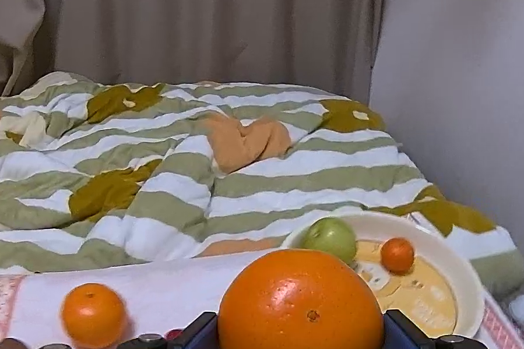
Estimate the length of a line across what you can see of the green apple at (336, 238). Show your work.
True size ≈ 4.9 cm
Edge pixels: (308, 228), (356, 245)
Size in the image = √((356 − 308)² + (245 − 228)²) = 51 px
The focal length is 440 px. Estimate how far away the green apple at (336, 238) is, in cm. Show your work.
Depth = focal length × true size ÷ size in the image = 440 × 4.9 ÷ 51 = 42.3 cm
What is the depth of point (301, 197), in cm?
87.7
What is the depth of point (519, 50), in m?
0.82
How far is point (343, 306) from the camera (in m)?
0.13
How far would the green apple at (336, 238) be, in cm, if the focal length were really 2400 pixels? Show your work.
Depth = focal length × true size ÷ size in the image = 2400 × 4.9 ÷ 51 = 230.6 cm
